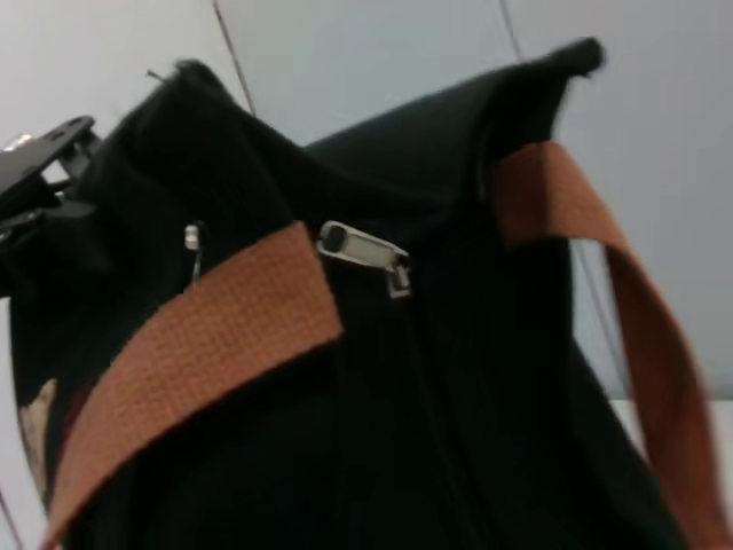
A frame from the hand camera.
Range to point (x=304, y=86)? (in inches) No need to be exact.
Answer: The camera is separated from point (x=304, y=86) by 31 inches.
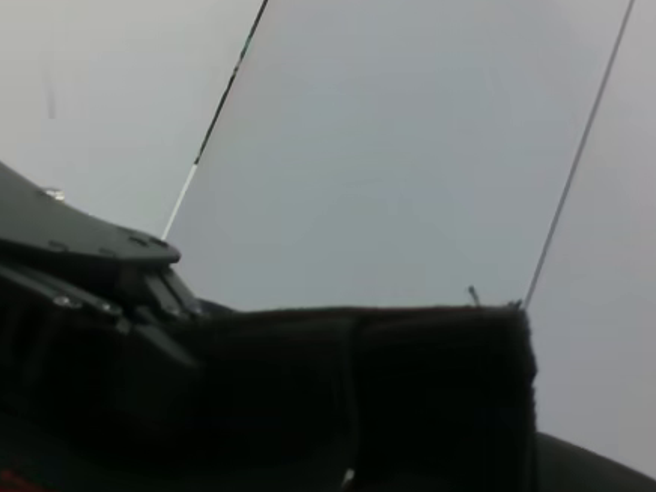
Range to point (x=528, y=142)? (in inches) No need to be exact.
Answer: The camera is separated from point (x=528, y=142) by 27 inches.
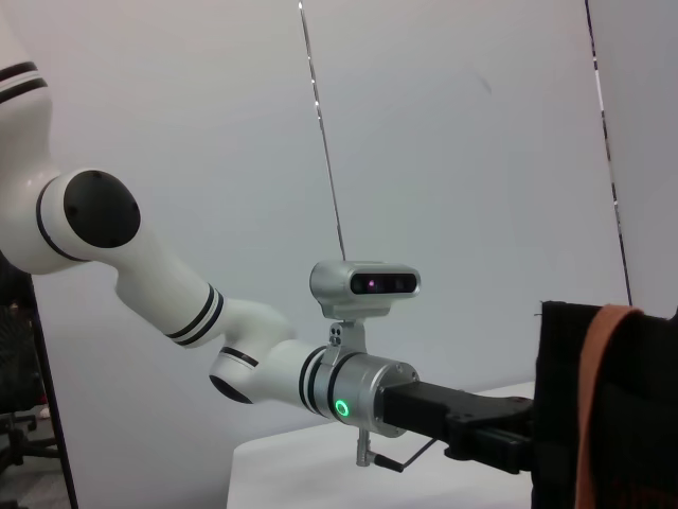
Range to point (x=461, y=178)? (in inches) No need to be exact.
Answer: The camera is separated from point (x=461, y=178) by 36 inches.
